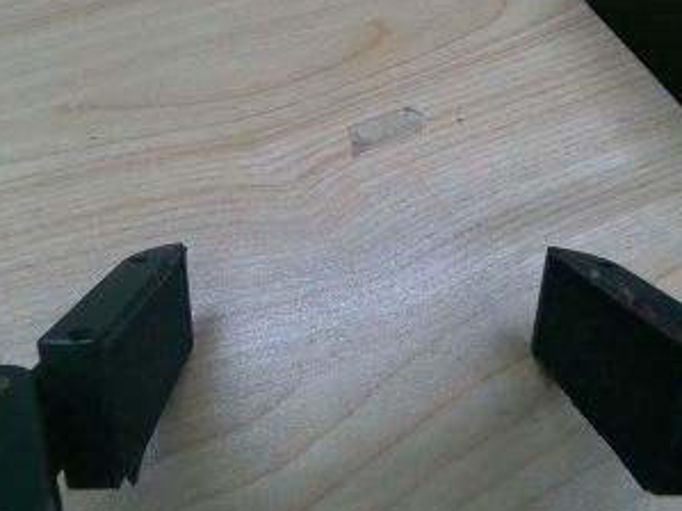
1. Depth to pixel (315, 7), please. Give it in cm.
15.6 cm
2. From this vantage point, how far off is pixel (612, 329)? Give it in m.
0.075 m
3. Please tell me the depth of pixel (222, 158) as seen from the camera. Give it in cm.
12.6 cm
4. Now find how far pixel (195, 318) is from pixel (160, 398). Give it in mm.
31 mm
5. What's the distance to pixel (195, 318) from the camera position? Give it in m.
0.105 m
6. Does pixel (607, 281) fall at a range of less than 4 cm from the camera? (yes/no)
no
